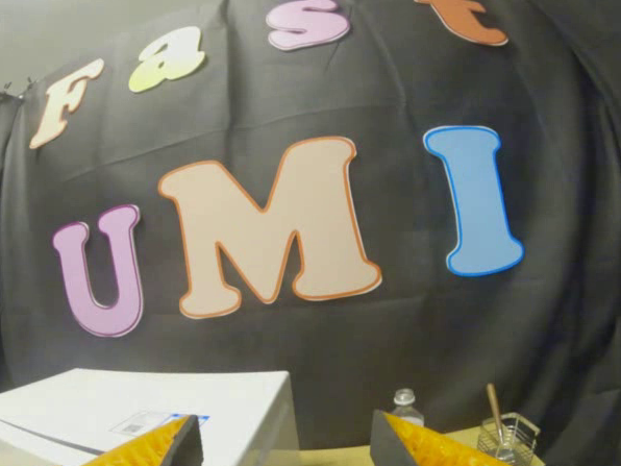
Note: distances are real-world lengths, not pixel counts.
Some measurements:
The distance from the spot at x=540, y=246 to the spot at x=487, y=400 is thirty-five centimetres.
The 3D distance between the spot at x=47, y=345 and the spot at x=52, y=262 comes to twenty-six centimetres.
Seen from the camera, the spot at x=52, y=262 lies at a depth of sixty-six centimetres.
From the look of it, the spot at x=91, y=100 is seventy-four centimetres from the camera.
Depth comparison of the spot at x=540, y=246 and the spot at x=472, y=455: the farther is the spot at x=540, y=246.
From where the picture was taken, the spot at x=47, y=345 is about sixty-three centimetres away.
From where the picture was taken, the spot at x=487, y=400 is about fifty-one centimetres away.
